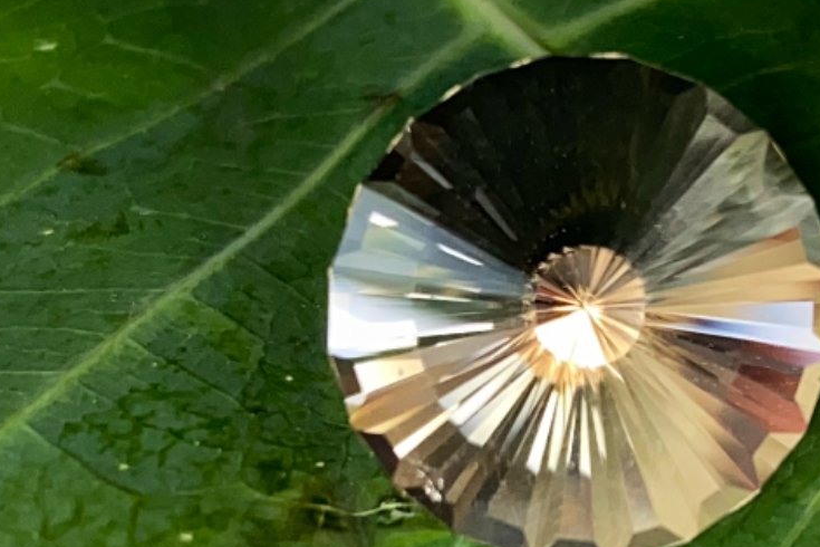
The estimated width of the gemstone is 1.4 cm.
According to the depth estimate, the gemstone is 4.8 cm from the camera.
